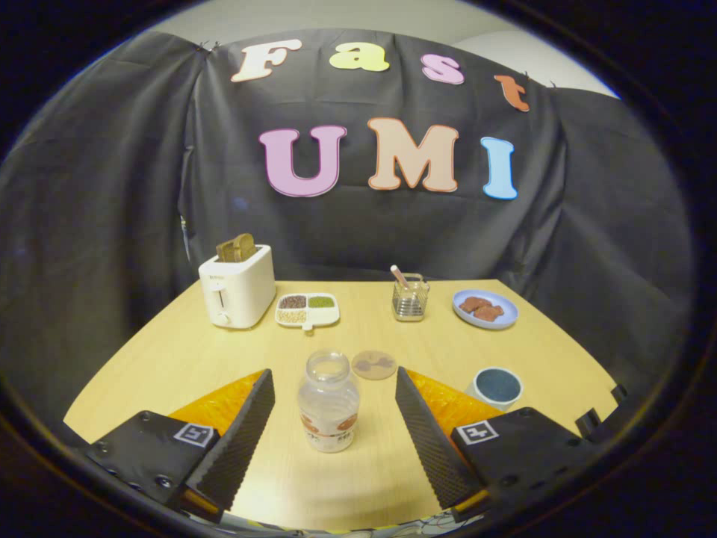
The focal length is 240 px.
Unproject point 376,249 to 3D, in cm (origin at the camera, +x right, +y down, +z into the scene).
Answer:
(6.8, -8.4, 90.2)

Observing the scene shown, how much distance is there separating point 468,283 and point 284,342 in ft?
2.19

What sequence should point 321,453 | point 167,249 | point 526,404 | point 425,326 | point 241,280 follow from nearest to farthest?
1. point 321,453
2. point 526,404
3. point 241,280
4. point 425,326
5. point 167,249

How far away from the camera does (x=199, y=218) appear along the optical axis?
2.553 feet

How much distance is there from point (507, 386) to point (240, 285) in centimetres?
50.4

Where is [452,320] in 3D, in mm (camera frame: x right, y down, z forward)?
(243, 148, 585)

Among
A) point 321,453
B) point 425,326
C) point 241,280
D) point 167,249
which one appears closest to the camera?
point 321,453

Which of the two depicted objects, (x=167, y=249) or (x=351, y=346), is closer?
(x=351, y=346)

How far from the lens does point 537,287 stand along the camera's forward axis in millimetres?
940

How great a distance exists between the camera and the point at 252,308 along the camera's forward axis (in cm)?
49.0

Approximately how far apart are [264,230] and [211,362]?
602 mm

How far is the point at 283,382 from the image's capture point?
0.35 meters

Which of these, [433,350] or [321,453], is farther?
[433,350]

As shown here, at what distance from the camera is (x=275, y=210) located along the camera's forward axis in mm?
821

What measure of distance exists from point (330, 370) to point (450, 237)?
2.759 ft

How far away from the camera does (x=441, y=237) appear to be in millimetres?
898

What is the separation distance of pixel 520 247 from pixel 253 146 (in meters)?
1.17

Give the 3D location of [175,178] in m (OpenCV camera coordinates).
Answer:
(-0.669, -0.398, 0.661)

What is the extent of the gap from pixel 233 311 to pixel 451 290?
2.131 feet

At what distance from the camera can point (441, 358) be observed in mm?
437

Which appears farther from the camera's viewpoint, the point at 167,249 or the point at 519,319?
the point at 167,249

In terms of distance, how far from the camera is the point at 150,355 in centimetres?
33.7

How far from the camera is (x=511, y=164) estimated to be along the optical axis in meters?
0.80
